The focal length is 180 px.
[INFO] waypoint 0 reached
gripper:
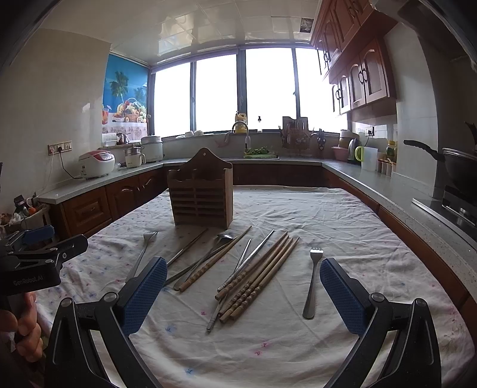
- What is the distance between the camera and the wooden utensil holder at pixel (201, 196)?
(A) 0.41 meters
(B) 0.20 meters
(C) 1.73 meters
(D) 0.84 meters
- A
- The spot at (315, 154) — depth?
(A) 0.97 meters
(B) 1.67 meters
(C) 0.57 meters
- B
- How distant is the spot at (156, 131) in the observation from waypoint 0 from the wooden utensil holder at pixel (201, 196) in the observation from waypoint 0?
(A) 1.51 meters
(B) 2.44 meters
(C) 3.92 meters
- B
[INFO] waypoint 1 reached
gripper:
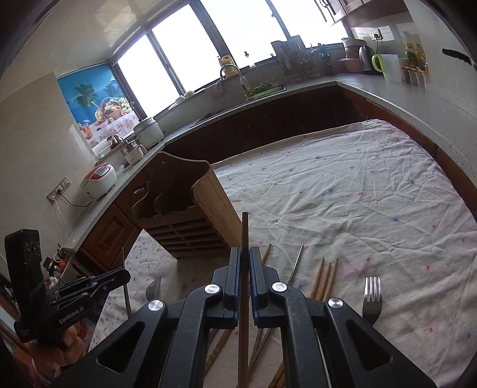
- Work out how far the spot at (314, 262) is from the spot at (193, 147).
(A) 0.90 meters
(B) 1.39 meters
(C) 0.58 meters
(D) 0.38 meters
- B
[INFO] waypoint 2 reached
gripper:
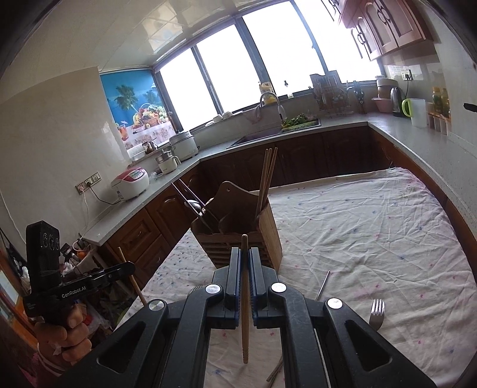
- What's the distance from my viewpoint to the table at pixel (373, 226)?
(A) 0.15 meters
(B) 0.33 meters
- B
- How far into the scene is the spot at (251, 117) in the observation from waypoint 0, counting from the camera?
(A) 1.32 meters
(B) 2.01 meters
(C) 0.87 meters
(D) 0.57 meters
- B
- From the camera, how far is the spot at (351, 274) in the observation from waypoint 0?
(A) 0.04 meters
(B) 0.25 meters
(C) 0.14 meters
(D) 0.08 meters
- B
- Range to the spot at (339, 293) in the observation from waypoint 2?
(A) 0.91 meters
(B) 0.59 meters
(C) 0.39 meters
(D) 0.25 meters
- D
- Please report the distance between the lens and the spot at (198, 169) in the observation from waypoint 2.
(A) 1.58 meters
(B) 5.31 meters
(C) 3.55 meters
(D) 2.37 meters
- A
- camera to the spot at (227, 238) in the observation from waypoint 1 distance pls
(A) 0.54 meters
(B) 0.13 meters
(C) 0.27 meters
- C
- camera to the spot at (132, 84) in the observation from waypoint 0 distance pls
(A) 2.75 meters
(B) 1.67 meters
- B
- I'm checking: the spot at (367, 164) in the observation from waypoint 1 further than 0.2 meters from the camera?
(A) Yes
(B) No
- A
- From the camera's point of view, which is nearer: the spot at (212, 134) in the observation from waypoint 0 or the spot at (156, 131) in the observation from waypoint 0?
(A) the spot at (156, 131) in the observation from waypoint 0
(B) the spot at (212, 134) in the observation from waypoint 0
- B
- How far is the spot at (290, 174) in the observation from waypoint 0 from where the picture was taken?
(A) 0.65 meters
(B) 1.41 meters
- B
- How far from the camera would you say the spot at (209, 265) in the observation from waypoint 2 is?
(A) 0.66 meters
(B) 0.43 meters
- B
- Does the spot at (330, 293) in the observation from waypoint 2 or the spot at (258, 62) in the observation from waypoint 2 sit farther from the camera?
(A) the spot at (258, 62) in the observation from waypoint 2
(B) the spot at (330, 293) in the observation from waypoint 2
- A
